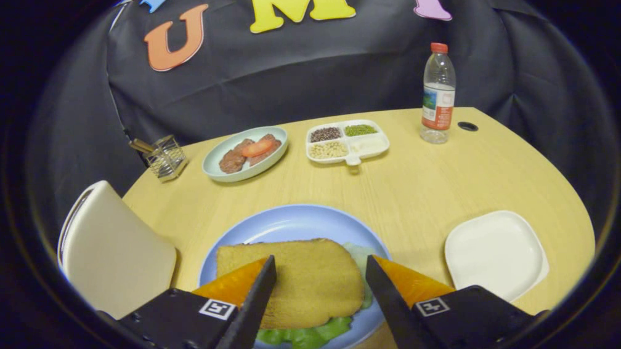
point (438, 254) camera depth (metres)	0.17
closest between point (396, 133) and point (178, 254)	point (178, 254)
point (373, 60) farther than point (437, 58) by (metres)	0.30
camera range to the wooden table seen at (419, 194) (metres)	0.25
depth to point (439, 238) (metres)	0.19
